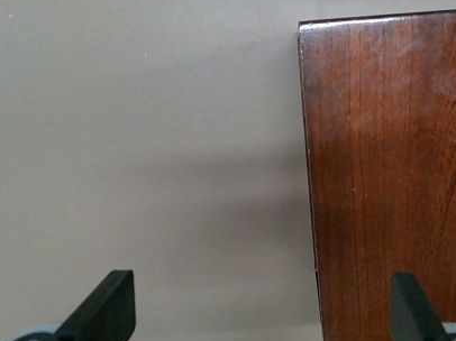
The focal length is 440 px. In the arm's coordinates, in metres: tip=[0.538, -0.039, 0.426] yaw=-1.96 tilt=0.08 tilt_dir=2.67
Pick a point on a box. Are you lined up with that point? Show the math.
Box: at (450, 180)
Spot straight below the gripper: (285, 109)
Offset right in the picture ≈ 0.152 m
Offset up in the picture ≈ -0.035 m
Picture right, in the arm's axes = (cos(yaw), sin(yaw)) = (cos(-1.96), sin(-1.96)) = (-0.379, -0.925)
Picture up, in the arm's axes = (-sin(yaw), cos(yaw)) = (0.925, -0.379)
Move = offset right × picture right + offset up × picture up = 0.152 × (-0.379, -0.925) + (-0.035) × (0.925, -0.379) = (-0.090, -0.127) m
New position = tip + move = (0.538, -0.039) + (-0.090, -0.127) = (0.448, -0.166) m
Distance to move = √((-0.090)² + (-0.127)²) = 0.156 m
Lined up (within 0.02 m)? 0.156 ≥ 0.02, so no
